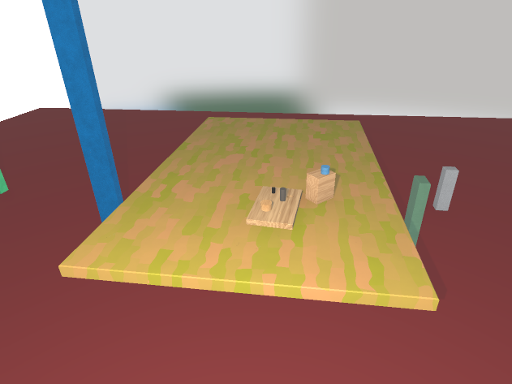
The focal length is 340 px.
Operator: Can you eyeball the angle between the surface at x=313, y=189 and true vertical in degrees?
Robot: 0 degrees
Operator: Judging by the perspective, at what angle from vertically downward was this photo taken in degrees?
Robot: 62 degrees
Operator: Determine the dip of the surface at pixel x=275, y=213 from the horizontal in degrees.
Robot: 1 degree
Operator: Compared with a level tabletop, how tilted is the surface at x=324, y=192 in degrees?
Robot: 90 degrees
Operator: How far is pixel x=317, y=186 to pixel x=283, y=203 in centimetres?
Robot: 9.6 cm
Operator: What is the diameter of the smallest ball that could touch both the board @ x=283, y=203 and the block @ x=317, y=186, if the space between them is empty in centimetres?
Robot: 1.2 cm
